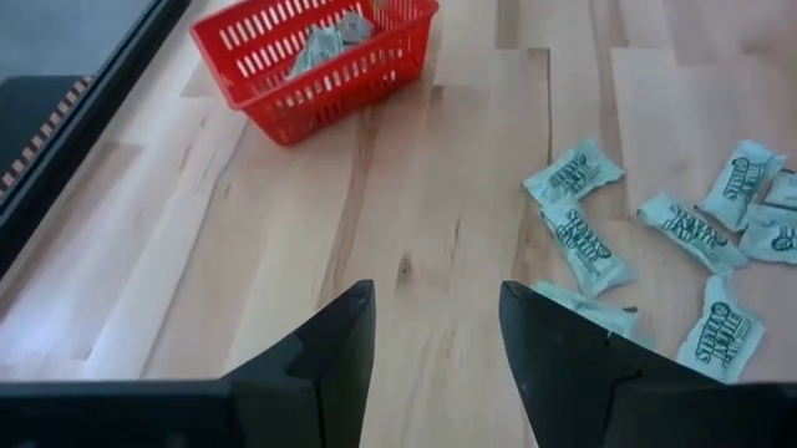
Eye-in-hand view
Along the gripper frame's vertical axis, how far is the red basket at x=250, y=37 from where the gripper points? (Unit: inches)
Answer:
The gripper should go 3.5 inches up.
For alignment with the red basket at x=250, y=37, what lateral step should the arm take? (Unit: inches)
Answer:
5.1 inches left.
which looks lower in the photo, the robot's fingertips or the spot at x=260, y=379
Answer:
In the photo, the spot at x=260, y=379 appears lower than the robot's fingertips.
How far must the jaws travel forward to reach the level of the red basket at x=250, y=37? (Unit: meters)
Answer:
The red basket at x=250, y=37: 0.251 meters.
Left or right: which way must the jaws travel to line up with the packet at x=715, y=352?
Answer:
Right, that's it.
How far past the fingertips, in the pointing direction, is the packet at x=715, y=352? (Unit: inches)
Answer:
2.4 inches.
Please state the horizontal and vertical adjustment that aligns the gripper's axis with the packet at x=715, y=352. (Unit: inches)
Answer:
You'd move 5.4 inches right and 2.5 inches down.
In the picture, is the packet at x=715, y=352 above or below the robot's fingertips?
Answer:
In the picture, the packet at x=715, y=352 is below the robot's fingertips.
